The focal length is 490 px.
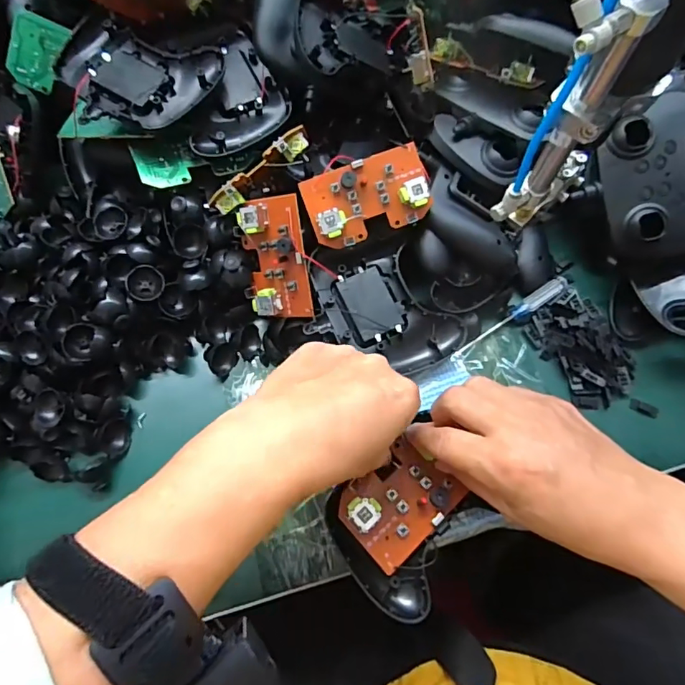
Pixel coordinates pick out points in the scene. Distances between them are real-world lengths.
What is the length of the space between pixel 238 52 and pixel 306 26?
0.259 feet

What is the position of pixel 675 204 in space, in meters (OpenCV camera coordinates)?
(0.245, -0.104, 0.372)

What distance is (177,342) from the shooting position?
376 mm

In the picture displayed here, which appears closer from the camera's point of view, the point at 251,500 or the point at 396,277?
the point at 251,500

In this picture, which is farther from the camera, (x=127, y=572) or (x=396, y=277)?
(x=396, y=277)

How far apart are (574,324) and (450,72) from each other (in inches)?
8.86

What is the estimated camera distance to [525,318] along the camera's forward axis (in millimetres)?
408

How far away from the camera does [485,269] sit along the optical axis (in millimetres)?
388

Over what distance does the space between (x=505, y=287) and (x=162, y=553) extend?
0.314 metres

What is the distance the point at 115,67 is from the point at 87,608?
37.0cm

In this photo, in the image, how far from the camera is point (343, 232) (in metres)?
0.360

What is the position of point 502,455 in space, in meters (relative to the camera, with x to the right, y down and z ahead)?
(0.083, 0.058, 0.267)

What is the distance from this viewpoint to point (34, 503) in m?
0.372

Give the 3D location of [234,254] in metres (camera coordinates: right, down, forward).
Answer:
(-0.085, -0.071, 0.380)

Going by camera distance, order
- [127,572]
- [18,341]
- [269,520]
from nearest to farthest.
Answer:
[127,572] < [269,520] < [18,341]

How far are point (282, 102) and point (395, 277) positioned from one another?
0.567 feet

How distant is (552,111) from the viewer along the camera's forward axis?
21.8 cm

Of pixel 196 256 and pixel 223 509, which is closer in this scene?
pixel 223 509

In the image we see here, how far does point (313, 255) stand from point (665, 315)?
0.274 meters

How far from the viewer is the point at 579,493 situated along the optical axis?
0.856 feet

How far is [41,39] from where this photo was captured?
0.377 metres

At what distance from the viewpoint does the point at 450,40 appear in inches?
15.31

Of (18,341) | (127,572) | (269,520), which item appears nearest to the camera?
(127,572)
